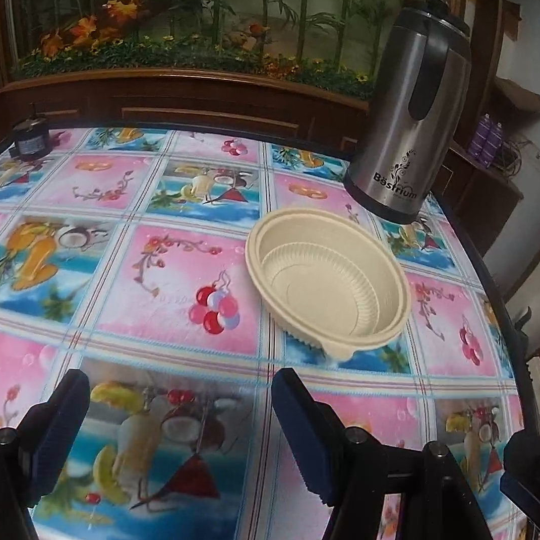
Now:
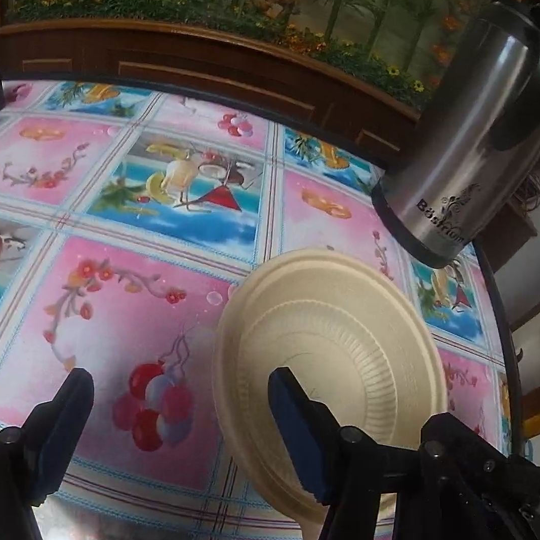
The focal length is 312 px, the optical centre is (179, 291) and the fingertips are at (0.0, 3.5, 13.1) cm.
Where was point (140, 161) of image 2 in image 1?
[173, 178]
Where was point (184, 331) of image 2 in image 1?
[224, 268]
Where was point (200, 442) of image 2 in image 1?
[248, 326]
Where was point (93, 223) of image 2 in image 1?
[152, 216]
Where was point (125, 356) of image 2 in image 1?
[190, 285]
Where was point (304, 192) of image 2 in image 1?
[291, 185]
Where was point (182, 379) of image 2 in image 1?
[229, 293]
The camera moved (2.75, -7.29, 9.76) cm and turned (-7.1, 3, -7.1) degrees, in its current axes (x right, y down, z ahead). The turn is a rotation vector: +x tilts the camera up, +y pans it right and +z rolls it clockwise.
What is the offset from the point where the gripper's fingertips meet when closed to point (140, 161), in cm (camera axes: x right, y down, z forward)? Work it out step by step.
Match in image 1: (173, 178)
Lens distortion: too large to triangulate
Depth ≈ 25.5 cm
Right of the camera ≈ -3.4 cm
Down from the camera ≈ -11.4 cm
From the fingertips = (right, down, depth) - fingertips = (-3.4, -11.4, 25.5) - (0.0, 3.5, 13.1) = (-3.4, -14.9, 12.4) cm
Is that point where the fingertips would close? no
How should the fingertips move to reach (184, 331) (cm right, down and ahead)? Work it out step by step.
Match in image 1: (224, 268)
Lens distortion: small
With the camera's turn undone = (224, 268) rotated by (7.1, -3, 7.1) degrees = (213, 234)
Parallax in y = 234 - 331 = -97 px
Pixels from centre = 234 - 291 = -57 px
Depth = (focal length * move down - pixels from centre * move ahead) / parallax = (312 * (-7.29) - (-57) * 9.76) / (-97) = (-2274.48 - (-556.32)) / (-97) = -1718.16 / (-97) = 17.7 cm
Right of the camera = (x - centre x) * depth / focal length = (184 - 179) * 17.7 / 312 = 0.3 cm
Down from the camera = (y - centre y) * depth / focal length = (331 - 291) * 17.7 / 312 = 2.3 cm
From the fingertips = (right, down, depth) - fingertips = (0.3, 2.3, 17.7) - (0.0, 3.5, 13.1) = (0.3, -1.2, 4.6) cm
Is that point where the fingertips would close? no
